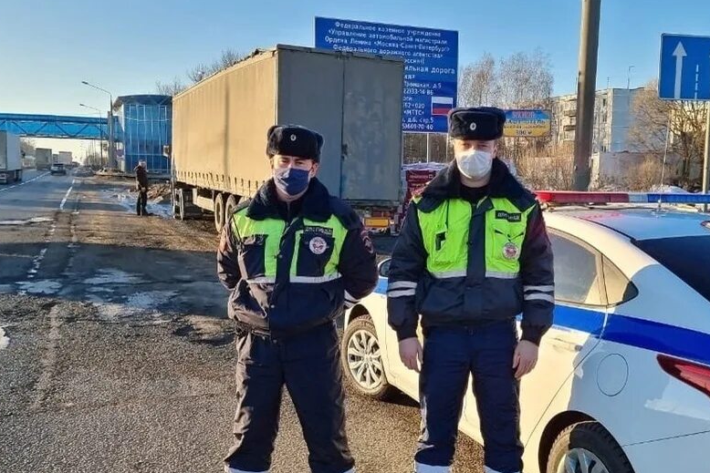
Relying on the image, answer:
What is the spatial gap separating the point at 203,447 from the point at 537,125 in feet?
132

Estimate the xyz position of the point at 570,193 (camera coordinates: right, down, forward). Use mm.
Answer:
(1245, -247, 4429)

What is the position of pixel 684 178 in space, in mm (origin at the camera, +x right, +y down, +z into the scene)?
(17190, -3043, 39832)

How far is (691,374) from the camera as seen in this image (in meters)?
2.68

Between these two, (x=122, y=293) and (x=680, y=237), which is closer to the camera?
(x=680, y=237)

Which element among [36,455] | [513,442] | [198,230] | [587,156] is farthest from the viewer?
[198,230]

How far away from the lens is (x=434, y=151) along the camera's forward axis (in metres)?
47.8

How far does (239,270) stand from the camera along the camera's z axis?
11.7 ft

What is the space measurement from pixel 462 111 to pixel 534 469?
1.68m

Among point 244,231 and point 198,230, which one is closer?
point 244,231

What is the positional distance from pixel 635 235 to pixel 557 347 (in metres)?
0.66

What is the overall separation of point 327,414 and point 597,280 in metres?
1.37

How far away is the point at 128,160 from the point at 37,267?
4409 centimetres

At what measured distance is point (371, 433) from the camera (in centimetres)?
489

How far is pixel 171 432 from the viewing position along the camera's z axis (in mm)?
4879

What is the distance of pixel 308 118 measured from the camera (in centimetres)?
1298

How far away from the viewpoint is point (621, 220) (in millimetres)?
3848

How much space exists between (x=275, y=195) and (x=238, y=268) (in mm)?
397

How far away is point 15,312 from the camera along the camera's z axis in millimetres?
8687

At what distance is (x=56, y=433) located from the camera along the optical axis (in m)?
4.81

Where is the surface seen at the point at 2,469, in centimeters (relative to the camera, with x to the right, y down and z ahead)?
(-192, 127, 422)

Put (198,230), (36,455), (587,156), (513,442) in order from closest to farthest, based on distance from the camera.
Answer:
(513,442) → (36,455) → (587,156) → (198,230)

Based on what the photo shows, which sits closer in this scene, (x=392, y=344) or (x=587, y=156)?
(x=392, y=344)
